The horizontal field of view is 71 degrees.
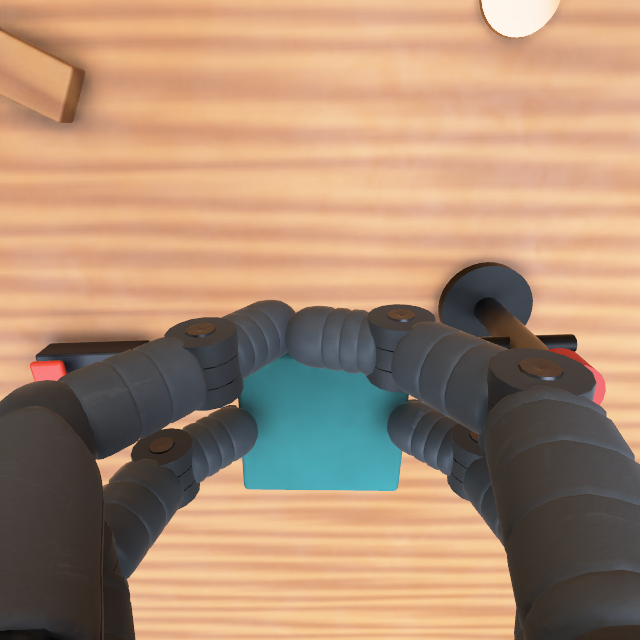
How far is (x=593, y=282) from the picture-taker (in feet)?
1.108

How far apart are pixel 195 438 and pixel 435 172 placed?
0.252m

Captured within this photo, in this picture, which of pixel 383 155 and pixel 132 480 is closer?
pixel 132 480

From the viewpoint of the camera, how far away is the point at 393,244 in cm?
32.5

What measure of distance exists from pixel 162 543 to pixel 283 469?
362mm

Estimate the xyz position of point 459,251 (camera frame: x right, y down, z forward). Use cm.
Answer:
(10.2, -5.0, 32.7)

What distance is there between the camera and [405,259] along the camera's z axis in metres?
0.329

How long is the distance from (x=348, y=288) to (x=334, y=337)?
235 millimetres

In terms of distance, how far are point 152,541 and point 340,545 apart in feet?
1.255

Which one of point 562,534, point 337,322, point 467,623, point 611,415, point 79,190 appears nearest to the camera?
point 562,534

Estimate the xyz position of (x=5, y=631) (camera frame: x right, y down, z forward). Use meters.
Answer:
(-0.030, 0.030, 0.043)

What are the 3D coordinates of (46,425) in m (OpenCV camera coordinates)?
(-0.042, 0.016, 0.068)

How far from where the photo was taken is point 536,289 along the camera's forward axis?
0.339m

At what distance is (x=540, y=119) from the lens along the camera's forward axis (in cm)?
29.3

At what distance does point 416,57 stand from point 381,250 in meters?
0.124

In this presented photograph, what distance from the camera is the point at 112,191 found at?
0.308 meters

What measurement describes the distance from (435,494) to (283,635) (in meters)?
0.252

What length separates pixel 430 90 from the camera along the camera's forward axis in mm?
286

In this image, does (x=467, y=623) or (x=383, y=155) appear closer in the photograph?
(x=383, y=155)

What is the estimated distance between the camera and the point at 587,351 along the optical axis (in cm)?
36.1

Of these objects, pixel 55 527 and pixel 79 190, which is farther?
pixel 79 190

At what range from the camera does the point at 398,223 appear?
0.319 meters

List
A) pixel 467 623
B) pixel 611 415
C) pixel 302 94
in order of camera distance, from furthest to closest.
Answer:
pixel 467 623
pixel 611 415
pixel 302 94
